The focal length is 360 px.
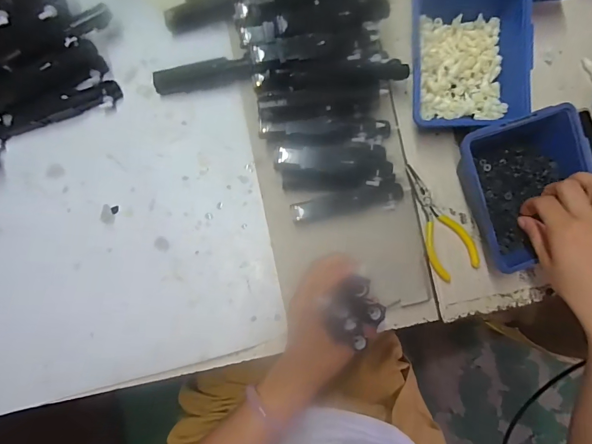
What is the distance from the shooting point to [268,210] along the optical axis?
0.403 metres

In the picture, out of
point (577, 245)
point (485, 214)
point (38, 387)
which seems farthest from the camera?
point (38, 387)

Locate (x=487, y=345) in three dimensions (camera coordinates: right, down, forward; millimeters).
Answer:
(575, 370, 1048)

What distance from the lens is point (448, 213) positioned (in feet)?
1.275

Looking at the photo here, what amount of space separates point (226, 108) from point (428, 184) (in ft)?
0.790

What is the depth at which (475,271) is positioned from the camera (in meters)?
0.382

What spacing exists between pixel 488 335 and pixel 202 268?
985 millimetres

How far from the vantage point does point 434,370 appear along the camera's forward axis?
1.038m

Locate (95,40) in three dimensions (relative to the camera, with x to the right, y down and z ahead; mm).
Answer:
(-220, -201, 425)

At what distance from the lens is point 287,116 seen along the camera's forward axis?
375 mm

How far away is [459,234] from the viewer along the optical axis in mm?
385

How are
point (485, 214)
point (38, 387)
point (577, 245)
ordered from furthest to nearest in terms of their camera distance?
point (38, 387)
point (485, 214)
point (577, 245)

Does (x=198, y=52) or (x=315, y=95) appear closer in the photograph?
(x=315, y=95)

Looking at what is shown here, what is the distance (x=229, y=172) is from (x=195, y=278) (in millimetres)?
120

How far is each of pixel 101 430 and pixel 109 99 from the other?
2.721ft

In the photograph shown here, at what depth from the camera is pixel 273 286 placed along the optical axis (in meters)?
0.394

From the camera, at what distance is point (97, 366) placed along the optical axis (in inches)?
15.20

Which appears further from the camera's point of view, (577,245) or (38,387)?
(38,387)

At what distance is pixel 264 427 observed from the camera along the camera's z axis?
34.6 cm

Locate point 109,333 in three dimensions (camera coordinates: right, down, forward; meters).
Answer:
(-0.189, 0.114, 0.390)

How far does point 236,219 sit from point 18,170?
23.7 centimetres

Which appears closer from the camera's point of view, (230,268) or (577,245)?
(577,245)

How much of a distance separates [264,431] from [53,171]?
1.137 feet
